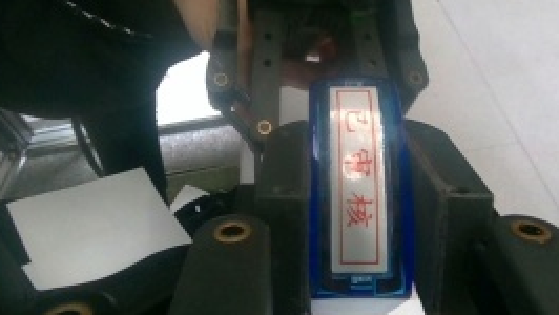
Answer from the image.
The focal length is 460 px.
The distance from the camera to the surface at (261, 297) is 0.059 metres.
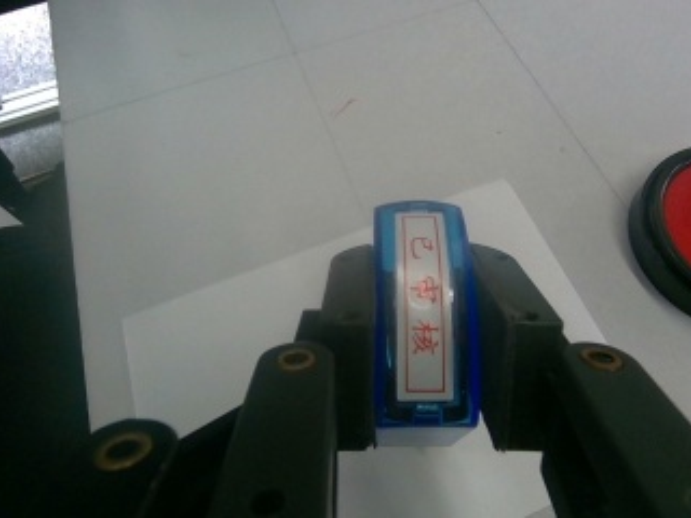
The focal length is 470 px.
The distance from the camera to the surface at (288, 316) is 0.164 metres.
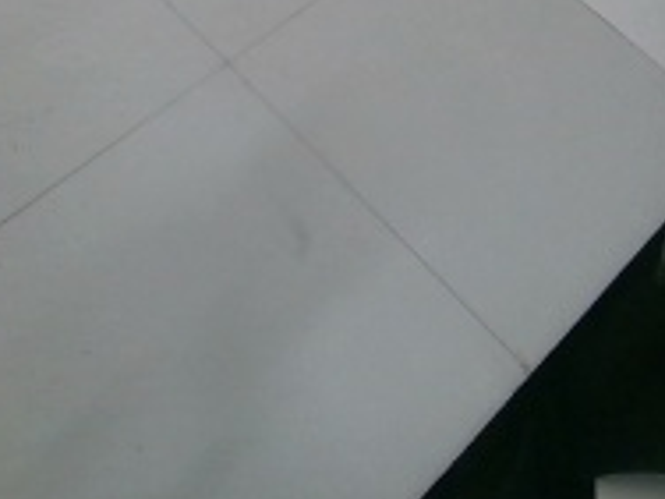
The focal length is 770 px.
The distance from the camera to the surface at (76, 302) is 0.169 metres.
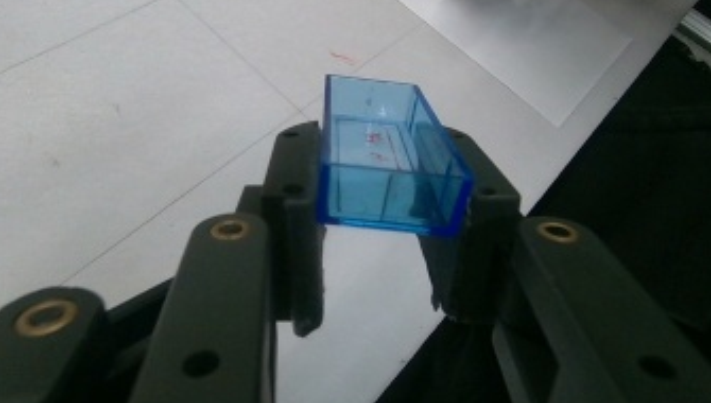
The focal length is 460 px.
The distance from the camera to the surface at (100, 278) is 0.160 metres.
